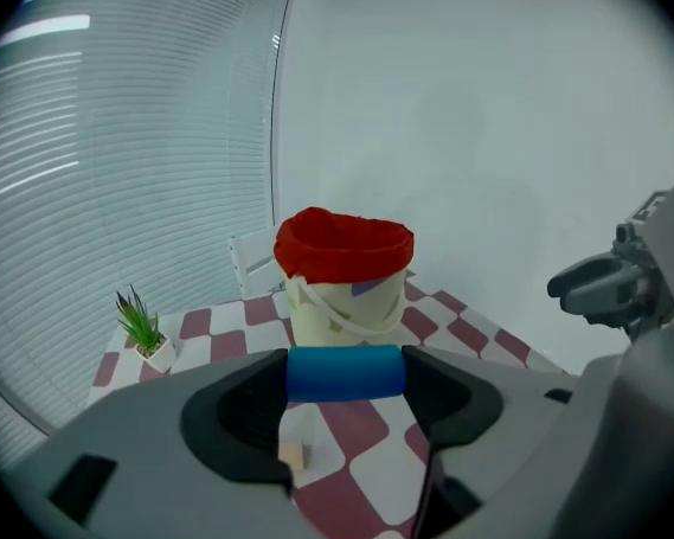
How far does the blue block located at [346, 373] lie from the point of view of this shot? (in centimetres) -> Looks like 8.3 centimetres.
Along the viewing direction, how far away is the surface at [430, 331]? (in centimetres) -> 32.4 centimetres.
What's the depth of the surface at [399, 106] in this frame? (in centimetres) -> Approximately 52.6 centimetres.
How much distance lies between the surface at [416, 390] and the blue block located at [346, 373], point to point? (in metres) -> Close to 0.036 metres.
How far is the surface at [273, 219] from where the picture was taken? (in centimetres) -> Looks like 68.7 centimetres.
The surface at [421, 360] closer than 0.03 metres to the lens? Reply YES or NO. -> NO.
